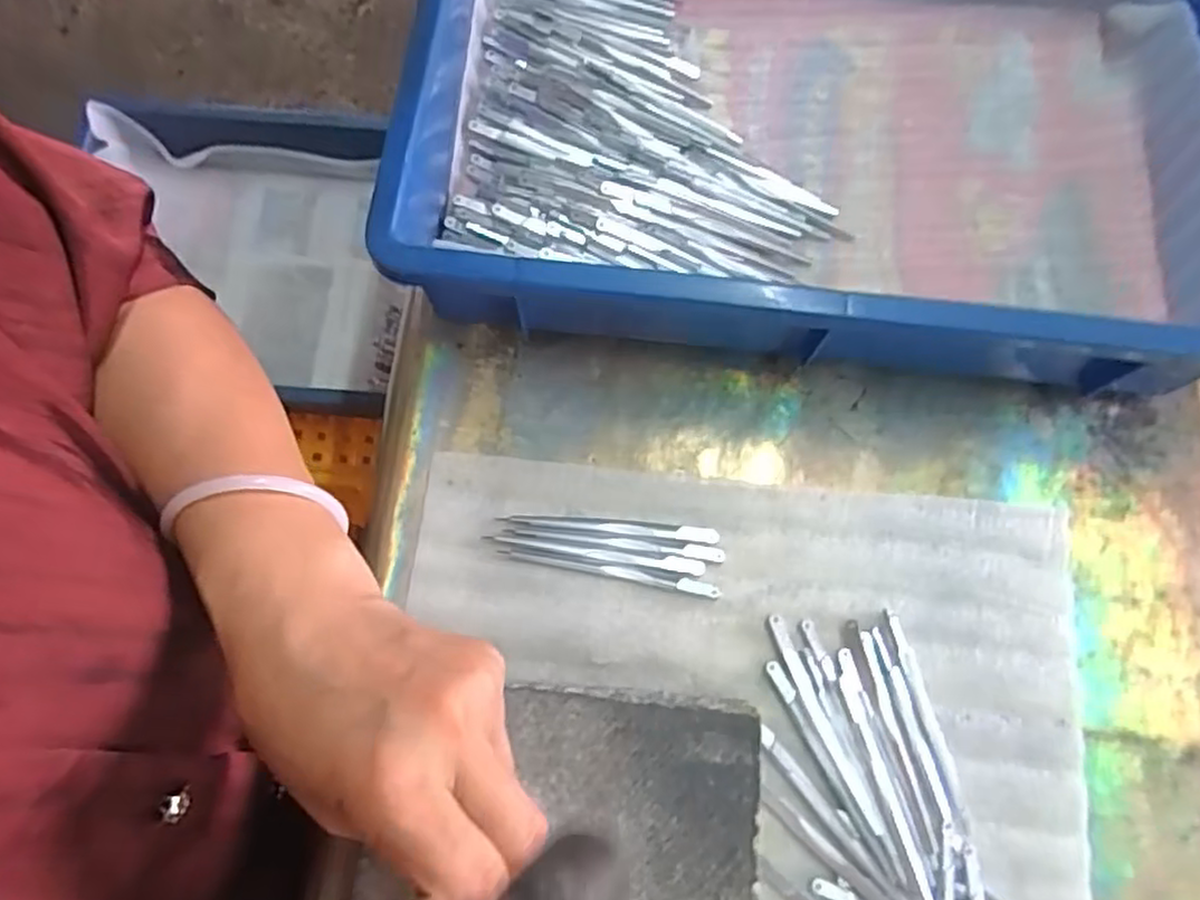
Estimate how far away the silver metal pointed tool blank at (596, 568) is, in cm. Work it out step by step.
Edges: (501, 549), (720, 592)
Physical size ≈ 10.9 cm
Size in pixels = √((720 − 501)² + (592 − 549)²) = 223 px
Focal length ≈ 740 px
Depth = focal length × physical size / size in pixels = 740 × 10.9 / 223 = 36.2 cm
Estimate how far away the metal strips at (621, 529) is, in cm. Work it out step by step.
Edges: (497, 520), (718, 536)
Physical size ≈ 11.0 cm
Size in pixels = √((718 − 497)² + (536 − 520)²) = 222 px
Depth = focal length × physical size / size in pixels = 740 × 11.0 / 222 = 36.7 cm
